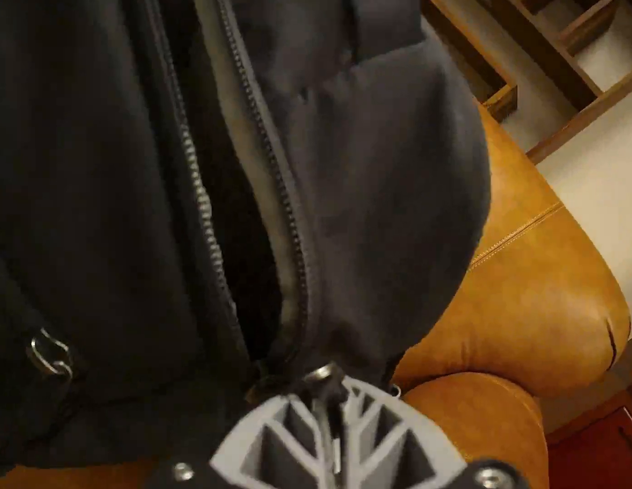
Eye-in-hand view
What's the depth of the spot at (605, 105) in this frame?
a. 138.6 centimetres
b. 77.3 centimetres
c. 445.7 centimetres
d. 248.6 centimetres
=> a
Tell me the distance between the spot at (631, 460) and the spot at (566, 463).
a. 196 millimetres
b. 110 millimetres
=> a
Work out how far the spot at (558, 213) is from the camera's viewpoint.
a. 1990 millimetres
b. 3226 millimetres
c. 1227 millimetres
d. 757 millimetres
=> d
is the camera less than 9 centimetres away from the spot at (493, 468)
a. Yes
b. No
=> a
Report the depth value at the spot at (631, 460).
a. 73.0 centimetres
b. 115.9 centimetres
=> b
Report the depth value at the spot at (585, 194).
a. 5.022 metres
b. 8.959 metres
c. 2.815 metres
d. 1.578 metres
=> d
